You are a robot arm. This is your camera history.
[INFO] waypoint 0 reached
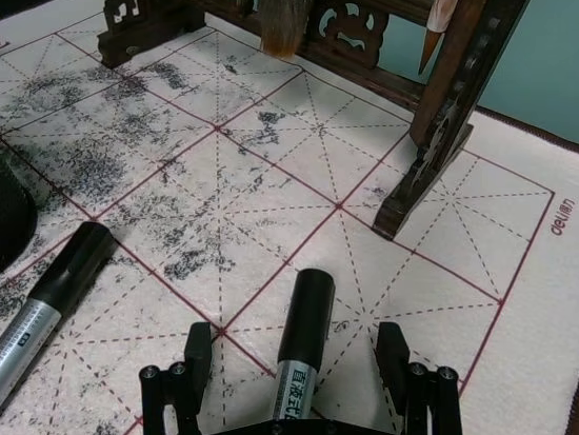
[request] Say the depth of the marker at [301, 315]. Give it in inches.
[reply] 7.3 inches
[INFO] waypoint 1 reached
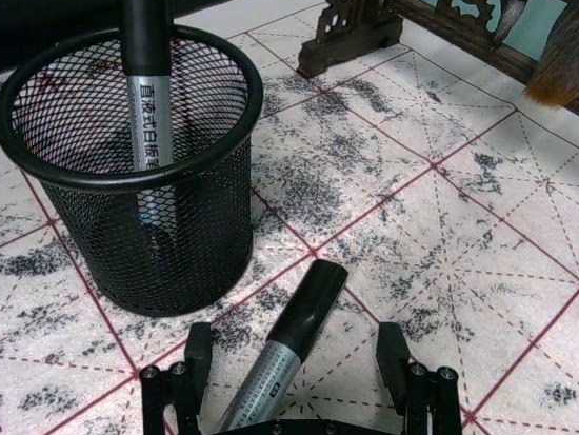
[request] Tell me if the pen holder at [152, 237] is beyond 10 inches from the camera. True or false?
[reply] false
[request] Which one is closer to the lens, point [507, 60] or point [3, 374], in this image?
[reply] point [3, 374]
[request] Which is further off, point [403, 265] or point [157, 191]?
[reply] point [403, 265]
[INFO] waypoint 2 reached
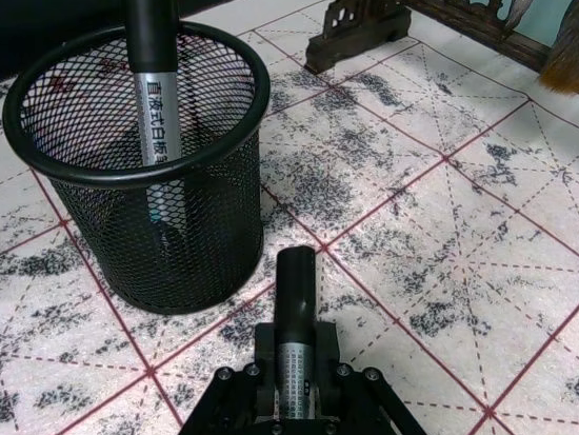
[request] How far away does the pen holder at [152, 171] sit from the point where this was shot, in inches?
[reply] 4.6 inches
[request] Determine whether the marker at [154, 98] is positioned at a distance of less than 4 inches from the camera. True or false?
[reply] false
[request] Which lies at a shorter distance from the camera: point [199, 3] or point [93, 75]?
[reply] point [93, 75]
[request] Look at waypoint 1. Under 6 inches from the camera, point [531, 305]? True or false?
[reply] false
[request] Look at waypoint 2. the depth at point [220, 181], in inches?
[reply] 5.6 inches
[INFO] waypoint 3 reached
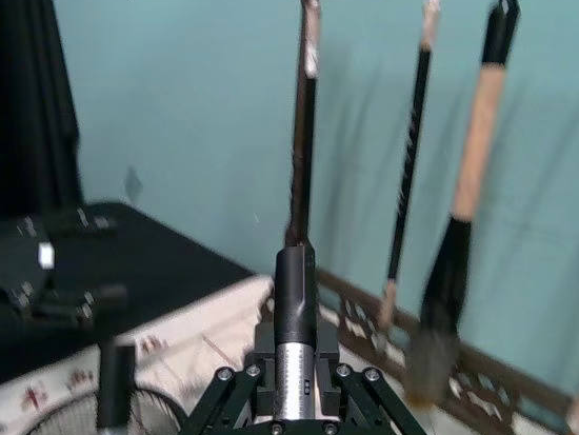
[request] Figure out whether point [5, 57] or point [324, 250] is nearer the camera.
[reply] point [324, 250]
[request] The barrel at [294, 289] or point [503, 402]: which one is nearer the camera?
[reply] the barrel at [294, 289]
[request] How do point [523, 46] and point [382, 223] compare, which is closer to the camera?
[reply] point [523, 46]
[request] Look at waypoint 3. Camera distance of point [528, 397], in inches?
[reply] 9.9 inches
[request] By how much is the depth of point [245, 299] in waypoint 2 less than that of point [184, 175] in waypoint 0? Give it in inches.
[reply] 2.2 inches
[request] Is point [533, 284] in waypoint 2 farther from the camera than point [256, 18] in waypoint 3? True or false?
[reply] false
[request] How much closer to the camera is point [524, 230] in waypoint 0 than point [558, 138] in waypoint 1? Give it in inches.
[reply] 1.7 inches
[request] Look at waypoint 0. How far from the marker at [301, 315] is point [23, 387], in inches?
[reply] 4.9 inches
